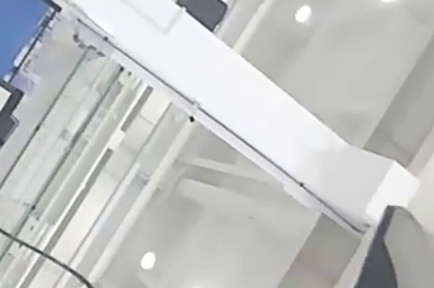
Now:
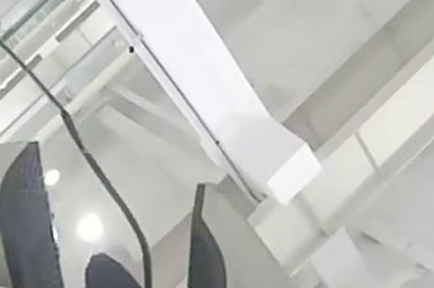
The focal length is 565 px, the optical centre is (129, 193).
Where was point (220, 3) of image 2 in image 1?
[267, 52]
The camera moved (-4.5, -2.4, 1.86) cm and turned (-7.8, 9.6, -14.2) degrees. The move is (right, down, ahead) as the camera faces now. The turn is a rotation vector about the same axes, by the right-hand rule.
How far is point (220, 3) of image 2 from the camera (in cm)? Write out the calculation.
Match in image 1: (267, 52)
Lens distortion: small
Without the rotation = (267, 52) rotated by (7.8, -9.6, 14.2) degrees = (214, 1)
Parallax in x = 214 - 220 = -6 px, too small to triangulate
Estimated depth ~ 672.8 cm
